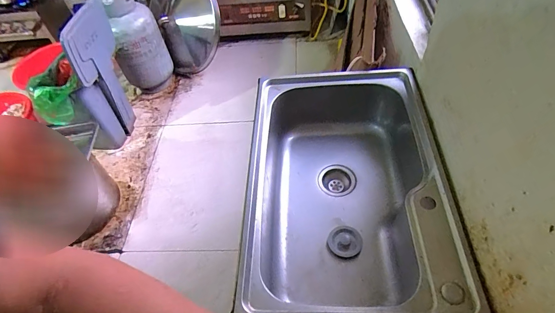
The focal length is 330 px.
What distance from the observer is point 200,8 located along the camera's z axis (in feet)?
7.063

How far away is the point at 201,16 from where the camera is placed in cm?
216.1

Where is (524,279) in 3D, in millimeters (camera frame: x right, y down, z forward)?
(356, 177, 483)

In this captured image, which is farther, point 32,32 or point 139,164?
point 32,32

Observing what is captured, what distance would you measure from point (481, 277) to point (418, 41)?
662mm

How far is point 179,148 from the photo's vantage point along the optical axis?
1888 mm

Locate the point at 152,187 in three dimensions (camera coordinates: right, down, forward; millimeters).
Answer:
(-647, 158, 1727)

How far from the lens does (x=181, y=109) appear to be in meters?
2.160

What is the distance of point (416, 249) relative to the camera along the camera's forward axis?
0.658 m

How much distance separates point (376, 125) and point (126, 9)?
149.6 centimetres

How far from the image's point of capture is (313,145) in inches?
42.08

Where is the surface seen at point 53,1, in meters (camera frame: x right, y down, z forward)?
(-1.502, -1.037, 2.243)

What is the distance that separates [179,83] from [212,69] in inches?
9.49

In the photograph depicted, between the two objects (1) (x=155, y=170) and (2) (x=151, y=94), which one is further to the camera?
(2) (x=151, y=94)

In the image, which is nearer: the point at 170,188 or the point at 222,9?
the point at 170,188

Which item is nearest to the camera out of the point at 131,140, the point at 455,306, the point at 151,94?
the point at 455,306

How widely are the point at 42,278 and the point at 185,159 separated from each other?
158.8 cm

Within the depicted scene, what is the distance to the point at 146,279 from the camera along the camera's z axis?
1.099ft

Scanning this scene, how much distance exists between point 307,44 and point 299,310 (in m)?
2.055

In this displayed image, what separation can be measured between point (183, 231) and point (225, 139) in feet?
1.818

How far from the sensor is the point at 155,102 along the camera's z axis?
2.158 m

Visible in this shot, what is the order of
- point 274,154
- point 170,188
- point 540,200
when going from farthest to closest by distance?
point 170,188 > point 274,154 > point 540,200

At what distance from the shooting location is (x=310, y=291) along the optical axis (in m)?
0.789
